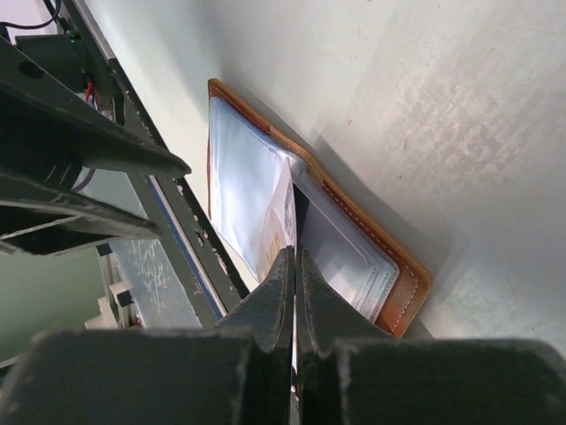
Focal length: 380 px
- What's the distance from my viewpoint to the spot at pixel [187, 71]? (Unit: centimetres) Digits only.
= 24.5
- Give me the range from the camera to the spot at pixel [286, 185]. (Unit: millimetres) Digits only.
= 167
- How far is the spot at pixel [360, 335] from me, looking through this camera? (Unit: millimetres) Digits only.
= 73
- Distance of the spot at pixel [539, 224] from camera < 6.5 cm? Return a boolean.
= False
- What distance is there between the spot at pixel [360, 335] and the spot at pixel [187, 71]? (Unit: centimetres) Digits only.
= 22.0
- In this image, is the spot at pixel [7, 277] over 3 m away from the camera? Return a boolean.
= False
